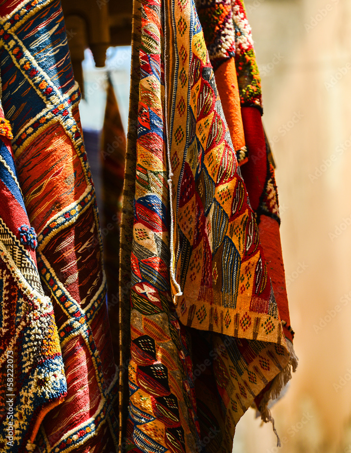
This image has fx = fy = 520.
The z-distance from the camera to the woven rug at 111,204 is 1.67 m.
